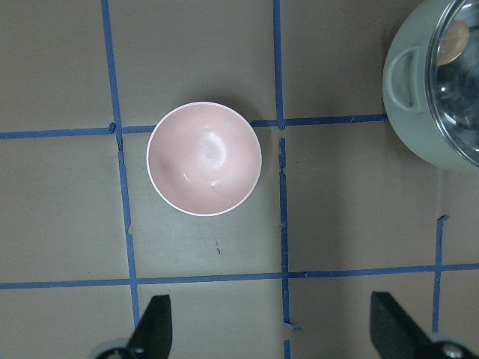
Q1. What is the distance that the fingertips are from the lid near (453,54)?
A: 89 centimetres
B: 43 centimetres
A1. B

Q2. Along the gripper's own up/down axis, how far is the bowl near (203,151) from the gripper's pointing line?
A: 6 centimetres up
B: 6 centimetres down
A2. A

Q3. The bowl near (203,151) — left of the gripper or not?
A: No
B: Yes
A3. B

Q4. How far ahead, along the approach direction, is the bowl near (203,151) from the gripper fingers?
A: 17 centimetres
B: 36 centimetres
C: 8 centimetres
A4. B

